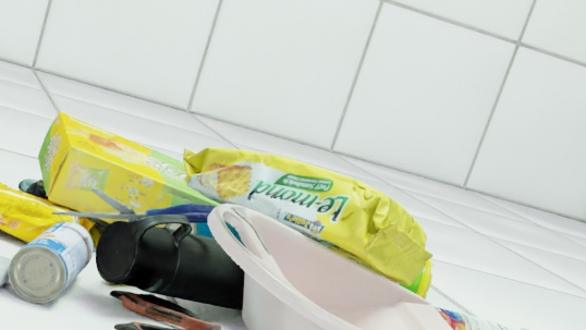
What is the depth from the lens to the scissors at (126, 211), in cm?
96.4
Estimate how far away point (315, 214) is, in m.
0.993
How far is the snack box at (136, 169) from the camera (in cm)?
118.3
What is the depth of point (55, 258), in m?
0.915
